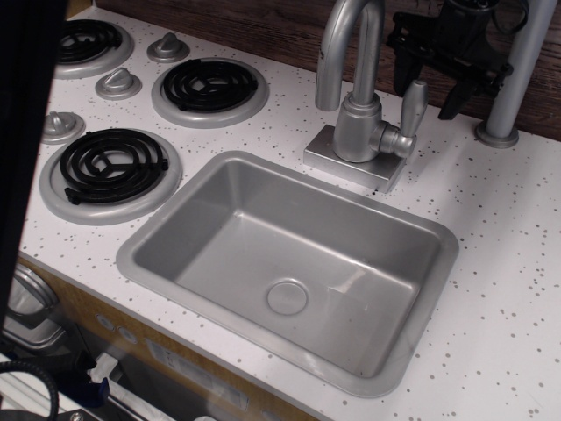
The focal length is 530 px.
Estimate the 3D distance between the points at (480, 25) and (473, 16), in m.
0.04
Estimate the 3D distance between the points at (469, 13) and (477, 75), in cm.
6.2
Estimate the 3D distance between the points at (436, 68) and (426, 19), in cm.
4.0
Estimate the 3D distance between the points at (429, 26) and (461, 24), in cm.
4.1
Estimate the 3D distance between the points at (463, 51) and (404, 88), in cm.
7.2
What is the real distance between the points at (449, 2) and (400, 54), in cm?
7.1
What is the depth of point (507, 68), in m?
0.41
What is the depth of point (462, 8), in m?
0.37
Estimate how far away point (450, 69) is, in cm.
43.2
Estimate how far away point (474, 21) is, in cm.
38.2
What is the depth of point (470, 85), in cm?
41.9
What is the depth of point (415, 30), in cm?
42.4
